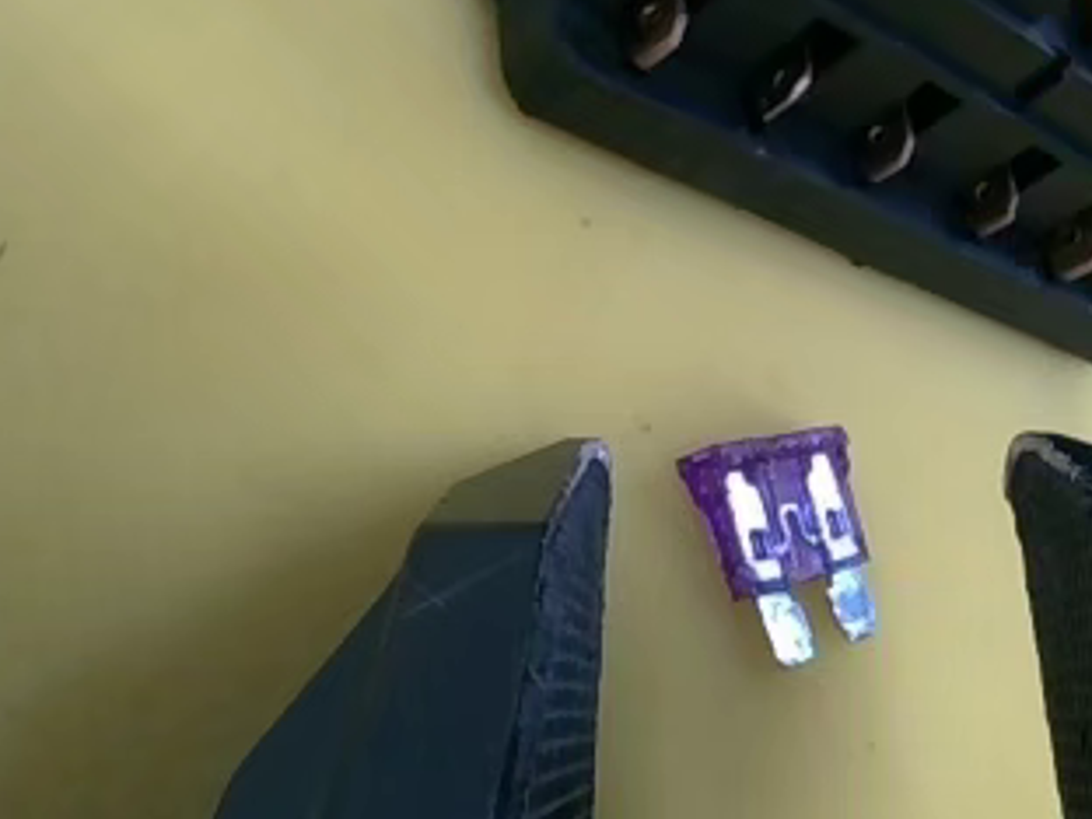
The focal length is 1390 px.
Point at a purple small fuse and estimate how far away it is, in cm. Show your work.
Pixel: (775, 502)
Endpoints: (760, 439), (801, 659)
Span in pixels = √((801 − 760)² + (659 − 439)²) = 224 px
Physical span ≈ 2.0 cm
Distance = focal length × physical span ÷ span in pixels = 1390 × 2.0 ÷ 224 = 12.4 cm
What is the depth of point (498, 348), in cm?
11.3
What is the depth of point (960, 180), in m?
0.160
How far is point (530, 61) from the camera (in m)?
0.124
